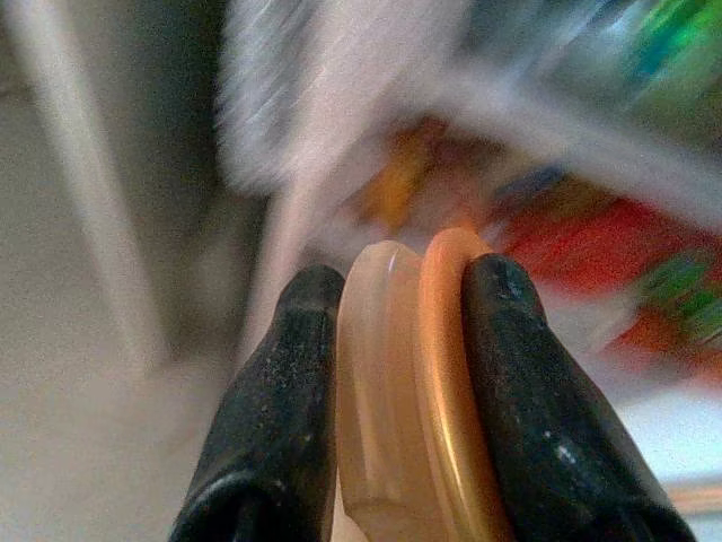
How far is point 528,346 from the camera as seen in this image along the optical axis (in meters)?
0.066

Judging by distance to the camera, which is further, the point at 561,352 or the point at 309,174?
the point at 309,174

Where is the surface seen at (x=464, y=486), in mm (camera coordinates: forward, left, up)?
(61, -13, -29)

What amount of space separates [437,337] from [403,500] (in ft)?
0.082

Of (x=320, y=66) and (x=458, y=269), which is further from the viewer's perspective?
(x=320, y=66)

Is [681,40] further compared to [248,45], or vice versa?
[681,40]

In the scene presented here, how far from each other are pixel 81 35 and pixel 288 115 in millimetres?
133

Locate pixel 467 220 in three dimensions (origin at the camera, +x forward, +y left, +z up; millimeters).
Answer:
(513, -113, 55)

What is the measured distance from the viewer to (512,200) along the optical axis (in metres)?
0.505

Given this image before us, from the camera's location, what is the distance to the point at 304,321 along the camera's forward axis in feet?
0.247

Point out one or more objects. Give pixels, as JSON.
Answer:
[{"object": "flat orange-lidded container", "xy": [411, 384]}]

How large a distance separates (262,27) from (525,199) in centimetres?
38.9

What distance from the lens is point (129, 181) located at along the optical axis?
1.137ft

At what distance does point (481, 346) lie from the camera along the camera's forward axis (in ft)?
0.233

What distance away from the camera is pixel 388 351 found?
8.0 centimetres

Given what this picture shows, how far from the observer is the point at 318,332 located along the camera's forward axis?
2.89 inches

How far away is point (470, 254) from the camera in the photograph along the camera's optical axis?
0.329 ft
